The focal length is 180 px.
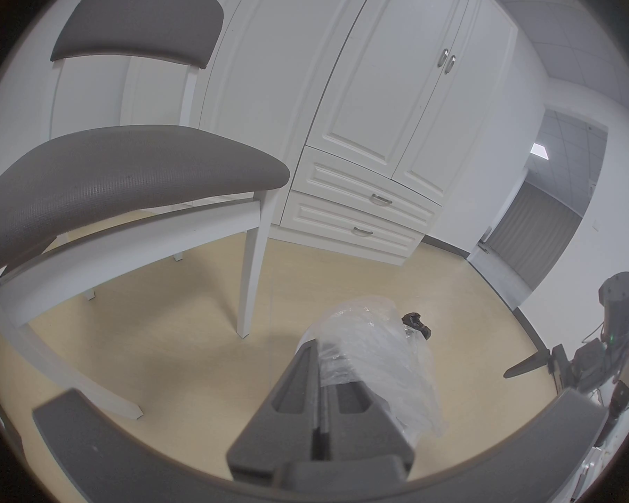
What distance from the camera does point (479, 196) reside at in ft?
4.666

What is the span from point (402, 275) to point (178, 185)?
1.107 metres

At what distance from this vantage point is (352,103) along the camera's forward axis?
0.526 meters

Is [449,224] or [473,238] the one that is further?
[473,238]

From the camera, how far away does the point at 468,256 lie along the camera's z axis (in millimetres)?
2055

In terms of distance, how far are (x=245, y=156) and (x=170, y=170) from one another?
0.100m

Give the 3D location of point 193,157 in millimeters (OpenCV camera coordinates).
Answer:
(-110, -84, 134)

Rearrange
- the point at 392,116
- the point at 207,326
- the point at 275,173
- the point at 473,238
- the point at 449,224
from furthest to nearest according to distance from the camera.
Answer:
the point at 473,238, the point at 449,224, the point at 392,116, the point at 207,326, the point at 275,173

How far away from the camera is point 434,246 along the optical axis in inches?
69.20

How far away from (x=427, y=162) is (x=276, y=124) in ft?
2.185

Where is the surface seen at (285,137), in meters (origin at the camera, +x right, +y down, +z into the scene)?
(-0.107, -0.412, 0.580)

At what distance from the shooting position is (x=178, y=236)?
0.152 metres

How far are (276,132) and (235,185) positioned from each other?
0.556 metres

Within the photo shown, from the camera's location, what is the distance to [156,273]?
472 mm

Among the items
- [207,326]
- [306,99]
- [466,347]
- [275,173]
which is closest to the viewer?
[275,173]

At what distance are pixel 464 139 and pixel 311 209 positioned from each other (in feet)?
2.712

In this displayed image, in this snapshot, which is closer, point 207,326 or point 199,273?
point 207,326

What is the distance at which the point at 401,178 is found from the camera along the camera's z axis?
723 mm

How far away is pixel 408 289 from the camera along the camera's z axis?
90.5cm

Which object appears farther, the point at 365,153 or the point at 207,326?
the point at 365,153

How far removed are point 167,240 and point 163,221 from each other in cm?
1.8

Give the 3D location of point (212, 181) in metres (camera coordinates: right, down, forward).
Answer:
(-0.083, -0.057, 0.130)

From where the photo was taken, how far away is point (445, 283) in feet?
3.749
